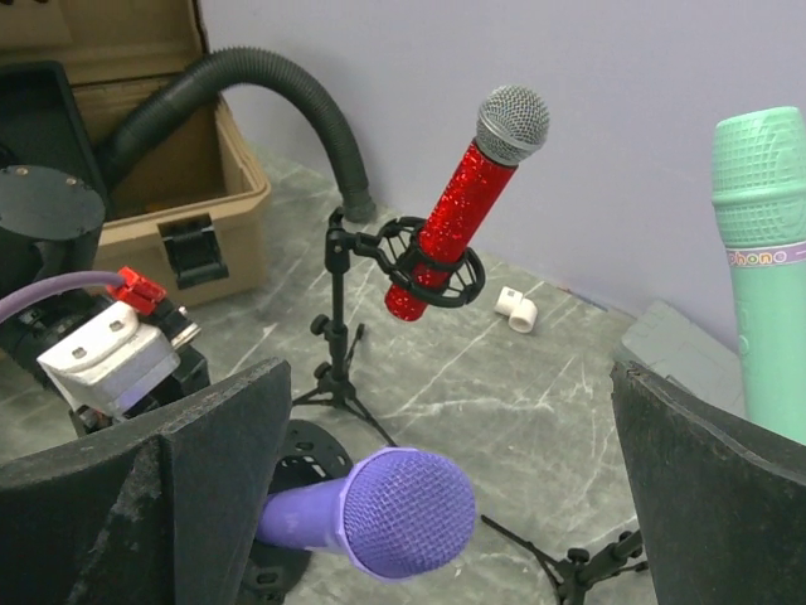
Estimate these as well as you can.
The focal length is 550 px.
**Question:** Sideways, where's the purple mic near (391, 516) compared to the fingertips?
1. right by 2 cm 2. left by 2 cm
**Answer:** 2. left by 2 cm

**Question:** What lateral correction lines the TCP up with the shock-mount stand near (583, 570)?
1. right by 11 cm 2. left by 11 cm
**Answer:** 1. right by 11 cm

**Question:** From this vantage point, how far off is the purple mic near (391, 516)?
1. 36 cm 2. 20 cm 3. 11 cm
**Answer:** 2. 20 cm

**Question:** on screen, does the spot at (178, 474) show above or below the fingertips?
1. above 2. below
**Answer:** 2. below

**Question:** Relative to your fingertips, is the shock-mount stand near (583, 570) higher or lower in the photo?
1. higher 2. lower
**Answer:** 2. lower

